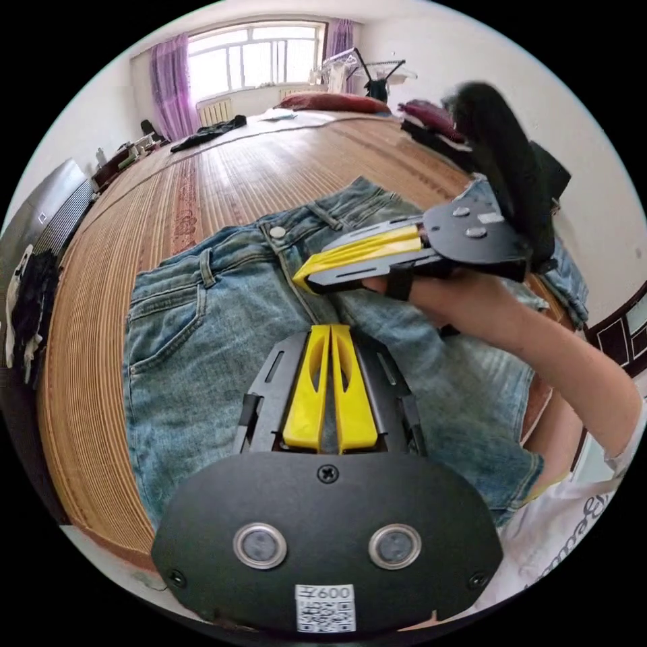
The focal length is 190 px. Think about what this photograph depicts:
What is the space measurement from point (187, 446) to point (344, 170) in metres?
0.86

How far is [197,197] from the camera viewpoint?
0.47m

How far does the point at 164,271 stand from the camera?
1.044ft

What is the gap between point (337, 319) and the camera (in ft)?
1.00

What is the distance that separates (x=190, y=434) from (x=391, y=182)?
0.85m

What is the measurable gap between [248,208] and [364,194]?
324 millimetres

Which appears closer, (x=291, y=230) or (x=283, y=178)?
(x=291, y=230)

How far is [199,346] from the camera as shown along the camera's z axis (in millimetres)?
266

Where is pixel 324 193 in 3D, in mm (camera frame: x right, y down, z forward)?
(-8, -397, 467)

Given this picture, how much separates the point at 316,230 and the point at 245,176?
468 mm

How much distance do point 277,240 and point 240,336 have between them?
20.2cm

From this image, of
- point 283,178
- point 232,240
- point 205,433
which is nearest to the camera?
point 205,433

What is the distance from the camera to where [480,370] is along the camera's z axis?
28.6 cm

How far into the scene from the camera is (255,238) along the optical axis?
0.34m

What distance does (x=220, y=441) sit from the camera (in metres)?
0.23

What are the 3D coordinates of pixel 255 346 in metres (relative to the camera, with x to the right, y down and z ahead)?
(-0.107, 0.022, 0.272)

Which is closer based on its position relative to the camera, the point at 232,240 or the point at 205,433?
the point at 205,433

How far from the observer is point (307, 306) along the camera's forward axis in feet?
0.99

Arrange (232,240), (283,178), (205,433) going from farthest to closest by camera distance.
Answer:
(283,178)
(232,240)
(205,433)

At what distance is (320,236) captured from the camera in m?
0.36

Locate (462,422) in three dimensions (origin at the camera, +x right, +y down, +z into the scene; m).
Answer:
(0.228, 0.155, 0.250)

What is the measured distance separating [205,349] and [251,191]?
51.3 centimetres

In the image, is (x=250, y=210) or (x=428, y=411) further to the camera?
(x=250, y=210)
